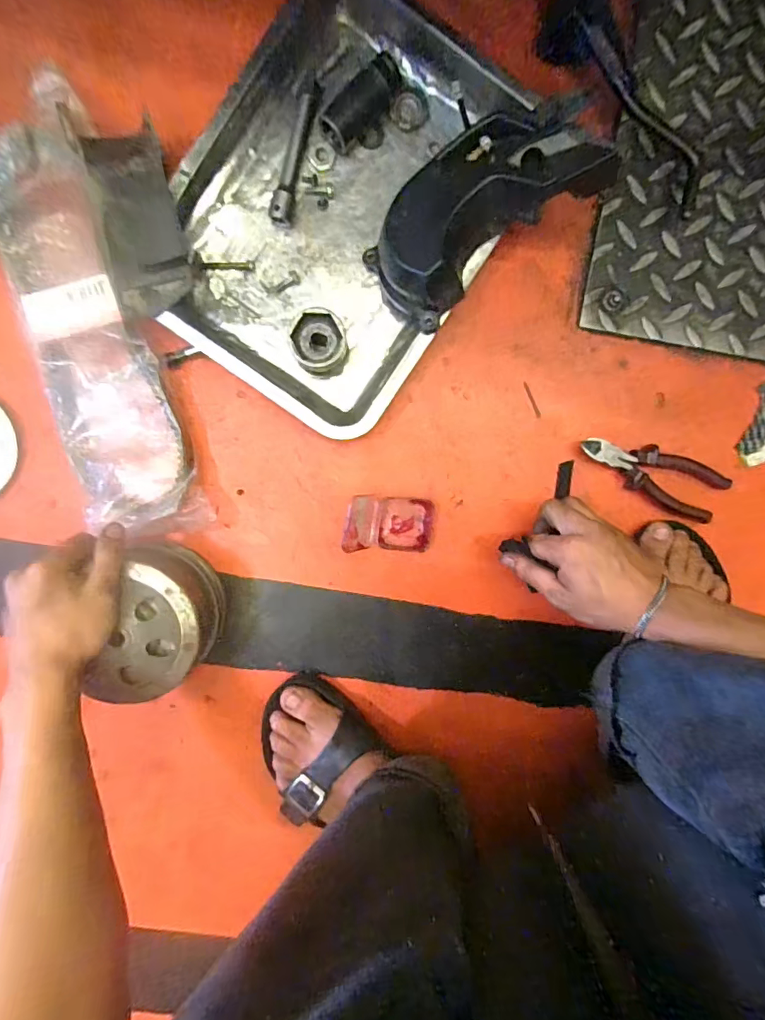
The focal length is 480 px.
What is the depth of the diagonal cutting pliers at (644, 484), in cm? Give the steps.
Edge pixels: (585, 456), (711, 513)
Actual size parallel to the image plane ≈ 14.0 cm
Size in the image = √((711 − 585)² + (513 − 456)²) = 138 px
Depth = focal length × actual size / size in the image = 480 × 14.0 / 138 = 48.7 cm
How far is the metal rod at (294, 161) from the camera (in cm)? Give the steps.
Edge pixels: (310, 81), (278, 225)
Actual size parallel to the image plane ≈ 13.4 cm
Size in the image = √((310 − 278)² + (225 − 81)²) = 148 px
Depth = focal length × actual size / size in the image = 480 × 13.4 / 148 = 43.5 cm
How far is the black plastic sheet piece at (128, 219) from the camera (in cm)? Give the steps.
Edge pixels: (111, 137), (157, 318)
Actual size parallel to the image plane ≈ 16.0 cm
Size in the image = √((157 − 111)² + (318 − 137)²) = 187 px
Depth = focal length × actual size / size in the image = 480 × 16.0 / 187 = 41.1 cm
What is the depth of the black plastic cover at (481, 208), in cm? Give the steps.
Edge pixels: (376, 273), (583, 101)
Actual size parallel to the image plane ≈ 22.3 cm
Size in the image = √((583 − 376)² + (273 − 101)²) = 269 px
Depth = focal length × actual size / size in the image = 480 × 22.3 / 269 = 39.8 cm
